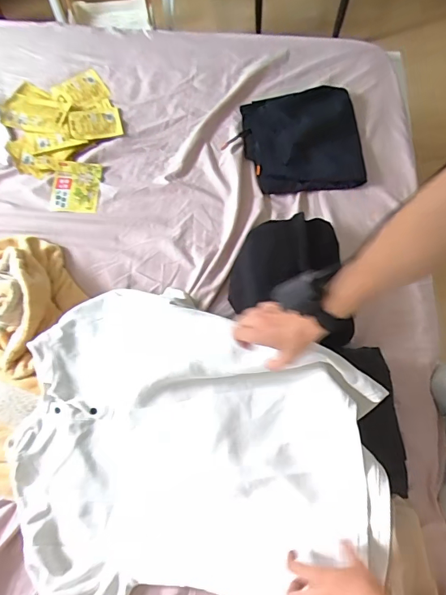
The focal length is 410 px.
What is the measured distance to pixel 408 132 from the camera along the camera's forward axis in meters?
0.987

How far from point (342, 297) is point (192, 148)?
2.157 feet

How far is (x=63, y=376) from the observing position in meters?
0.727

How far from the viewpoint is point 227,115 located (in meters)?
1.013

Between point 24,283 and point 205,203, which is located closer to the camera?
point 24,283

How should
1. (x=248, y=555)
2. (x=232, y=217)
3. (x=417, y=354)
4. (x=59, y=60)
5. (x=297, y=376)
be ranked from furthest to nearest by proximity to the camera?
(x=59, y=60) > (x=232, y=217) > (x=417, y=354) > (x=297, y=376) > (x=248, y=555)

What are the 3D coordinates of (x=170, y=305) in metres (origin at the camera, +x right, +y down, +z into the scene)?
(-0.097, 0.015, 0.752)

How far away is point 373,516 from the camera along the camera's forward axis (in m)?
0.610

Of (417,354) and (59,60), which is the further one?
(59,60)

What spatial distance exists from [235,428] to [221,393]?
6.5cm

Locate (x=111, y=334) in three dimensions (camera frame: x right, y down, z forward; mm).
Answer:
(-208, 69, 757)

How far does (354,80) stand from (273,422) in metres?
0.863

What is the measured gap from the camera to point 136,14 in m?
1.420

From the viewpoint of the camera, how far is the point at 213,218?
92.9 centimetres

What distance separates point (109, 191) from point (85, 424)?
0.531 meters

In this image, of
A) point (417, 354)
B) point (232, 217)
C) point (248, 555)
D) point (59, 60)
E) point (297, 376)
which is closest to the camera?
point (248, 555)

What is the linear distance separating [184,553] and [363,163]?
884 millimetres

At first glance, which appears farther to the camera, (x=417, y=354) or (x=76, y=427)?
(x=417, y=354)

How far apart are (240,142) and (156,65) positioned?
1.070 feet

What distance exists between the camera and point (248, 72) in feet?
3.541

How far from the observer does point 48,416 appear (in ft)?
2.331

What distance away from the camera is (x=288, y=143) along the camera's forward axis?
0.943 metres

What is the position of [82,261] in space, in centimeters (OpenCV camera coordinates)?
(-30.9, -7.9, 89.2)
